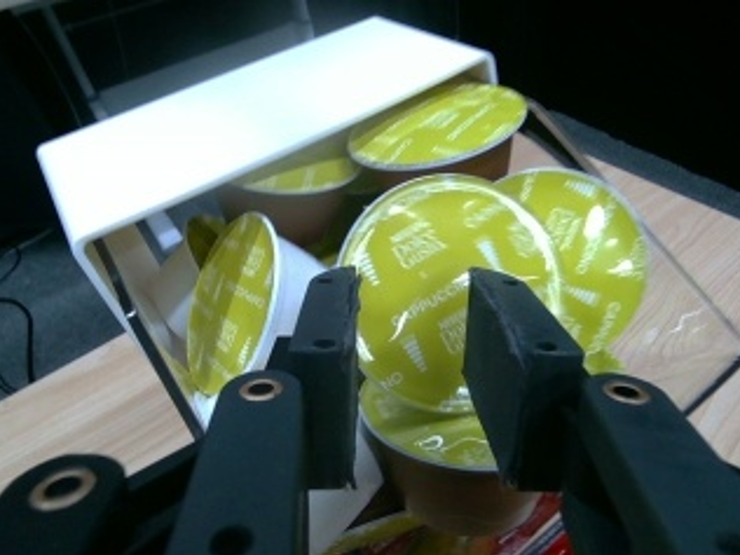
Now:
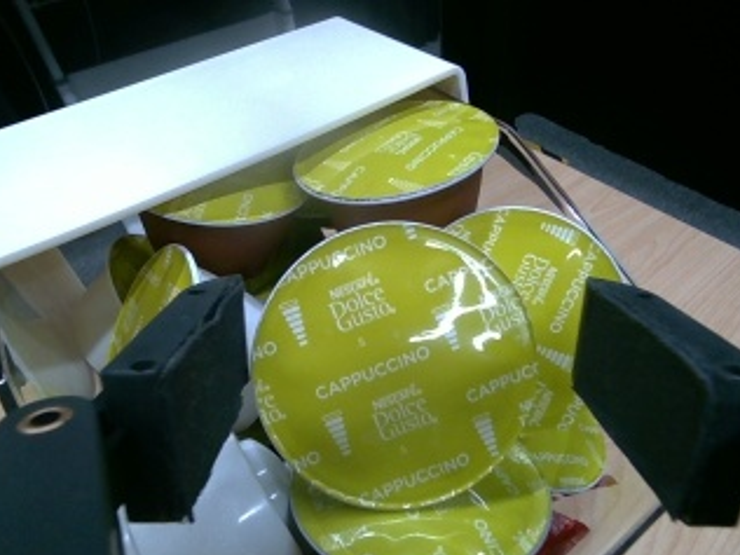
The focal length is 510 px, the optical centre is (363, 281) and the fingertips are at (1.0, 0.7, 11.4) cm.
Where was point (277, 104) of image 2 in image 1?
[331, 92]
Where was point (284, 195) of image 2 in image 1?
[340, 169]
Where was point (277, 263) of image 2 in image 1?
[332, 232]
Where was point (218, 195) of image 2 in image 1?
[285, 170]
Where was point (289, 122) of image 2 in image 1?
[345, 106]
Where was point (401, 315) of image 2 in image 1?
[451, 249]
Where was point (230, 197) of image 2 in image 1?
[296, 171]
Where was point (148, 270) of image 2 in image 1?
[225, 237]
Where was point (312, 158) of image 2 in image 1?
[364, 136]
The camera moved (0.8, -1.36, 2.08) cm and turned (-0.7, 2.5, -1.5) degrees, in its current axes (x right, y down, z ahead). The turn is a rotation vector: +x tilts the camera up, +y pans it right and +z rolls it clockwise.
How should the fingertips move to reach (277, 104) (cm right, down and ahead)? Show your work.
In image 1: (331, 92)
Lens distortion: small
With the camera's turn undone = (331, 92) rotated by (0.7, -2.5, 1.5) degrees = (313, 83)
Disparity in x = 313 - 277 = 36 px
Pixels from centre = 313 - 363 = -50 px
Depth = (focal length × move right - pixels from centre × move ahead) / disparity = (510 × 0.8 - (-50) × 2.08) / 36 = (408 - (-104)) / 36 = 512 / 36 = 14.2 cm
Right of the camera = (x - centre x) × depth / focal length = (277 - 363) × 14.2 / 510 = -2.4 cm
Down from the camera = (y - centre y) × depth / focal length = (104 - 281) × 14.2 / 510 = -4.9 cm
Offset = (right, down, depth) - fingertips = (-2.4, -4.9, 14.2) - (1.0, 0.7, 11.4) = (-3.4, -5.6, 2.8) cm
Is that point where the fingertips would close? no
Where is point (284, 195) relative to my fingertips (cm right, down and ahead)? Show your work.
In image 1: (340, 169)
Lens distortion: small
With the camera's turn undone = (340, 169) rotated by (0.7, -2.5, 1.5) degrees = (321, 161)
Disparity in x = 321 - 284 = 37 px
Pixels from centre = 321 - 363 = -42 px
Depth = (focal length × move right - pixels from centre × move ahead) / disparity = (510 × 0.8 - (-42) × 2.08) / 37 = (408 - (-87.36)) / 37 = 495.36 / 37 = 13.4 cm
Right of the camera = (x - centre x) × depth / focal length = (284 - 363) × 13.4 / 510 = -2.1 cm
Down from the camera = (y - centre y) × depth / focal length = (195 - 281) × 13.4 / 510 = -2.3 cm
Offset = (right, down, depth) - fingertips = (-2.1, -2.3, 13.4) - (1.0, 0.7, 11.4) = (-3.1, -3.0, 2.0) cm
Is that point where the fingertips would close? no
